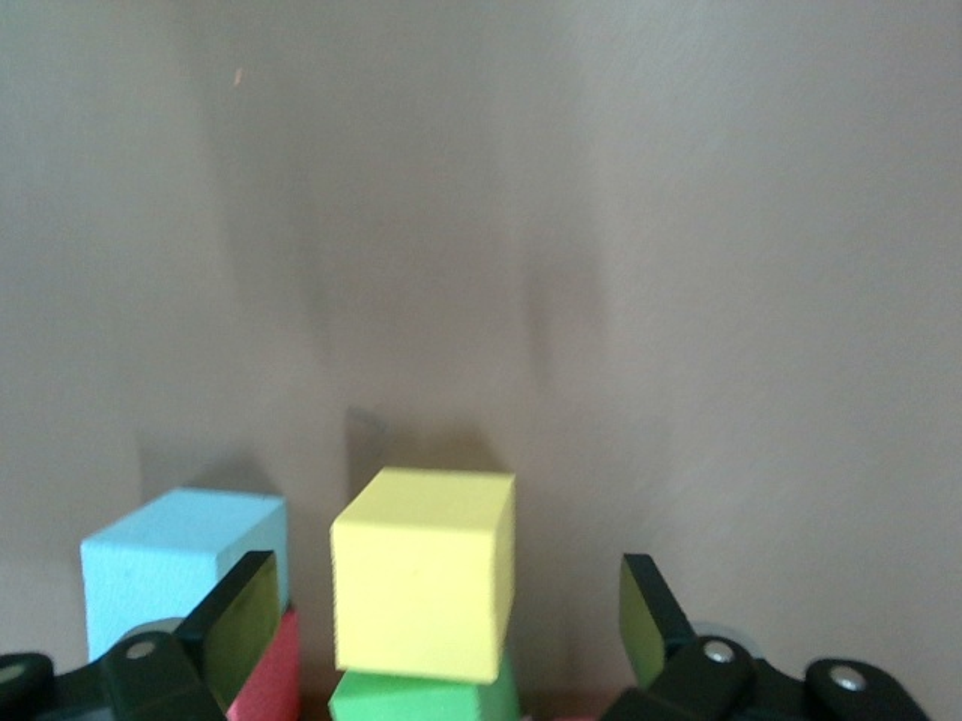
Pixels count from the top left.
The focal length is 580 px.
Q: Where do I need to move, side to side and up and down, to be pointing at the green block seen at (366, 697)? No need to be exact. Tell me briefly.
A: Shift 33 millimeters left and 61 millimeters down.
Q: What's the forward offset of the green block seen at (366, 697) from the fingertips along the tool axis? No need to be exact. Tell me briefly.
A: 39 millimeters forward.
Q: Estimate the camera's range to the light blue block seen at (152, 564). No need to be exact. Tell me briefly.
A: About 229 millimeters.
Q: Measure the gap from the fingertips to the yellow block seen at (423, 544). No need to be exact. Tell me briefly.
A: About 36 millimeters.
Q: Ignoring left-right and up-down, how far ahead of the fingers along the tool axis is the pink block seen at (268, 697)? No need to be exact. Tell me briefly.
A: 93 millimeters along the approach axis.
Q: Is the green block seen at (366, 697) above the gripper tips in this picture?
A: No.
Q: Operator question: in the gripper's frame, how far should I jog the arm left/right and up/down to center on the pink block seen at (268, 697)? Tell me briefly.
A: Move 90 millimeters left and 99 millimeters down.
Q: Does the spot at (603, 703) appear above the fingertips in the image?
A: No.
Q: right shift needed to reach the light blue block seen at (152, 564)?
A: no
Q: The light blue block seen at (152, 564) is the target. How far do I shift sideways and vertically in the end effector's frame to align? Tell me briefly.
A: It's 122 millimeters left and 21 millimeters down.
